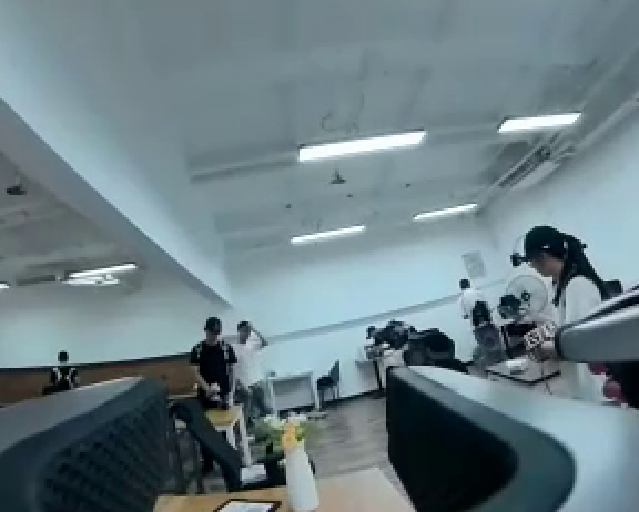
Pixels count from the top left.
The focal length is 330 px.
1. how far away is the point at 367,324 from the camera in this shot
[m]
Around 6.49 metres.
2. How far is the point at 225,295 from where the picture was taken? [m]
5.30 metres.
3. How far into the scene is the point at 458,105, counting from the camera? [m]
4.07 metres.
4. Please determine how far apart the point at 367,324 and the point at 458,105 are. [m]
About 4.17 metres, straight-line.
